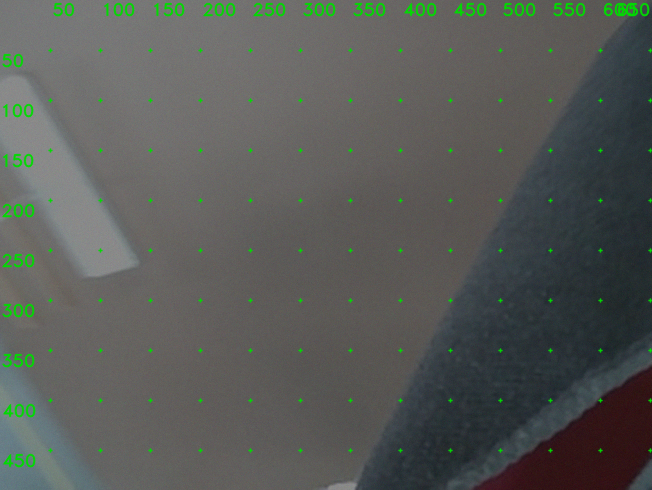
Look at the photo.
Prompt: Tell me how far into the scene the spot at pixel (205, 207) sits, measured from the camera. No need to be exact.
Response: approximately 91 centimeters

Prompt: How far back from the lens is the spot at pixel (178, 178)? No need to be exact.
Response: approximately 91 centimeters

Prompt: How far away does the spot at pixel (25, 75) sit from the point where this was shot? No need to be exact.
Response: approximately 97 centimeters

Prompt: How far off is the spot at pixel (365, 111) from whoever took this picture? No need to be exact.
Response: approximately 73 centimeters

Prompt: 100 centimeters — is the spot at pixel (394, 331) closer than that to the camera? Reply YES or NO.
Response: YES

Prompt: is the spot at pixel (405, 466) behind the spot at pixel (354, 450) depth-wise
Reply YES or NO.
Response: NO

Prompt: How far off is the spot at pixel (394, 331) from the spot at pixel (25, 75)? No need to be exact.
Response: approximately 48 centimeters

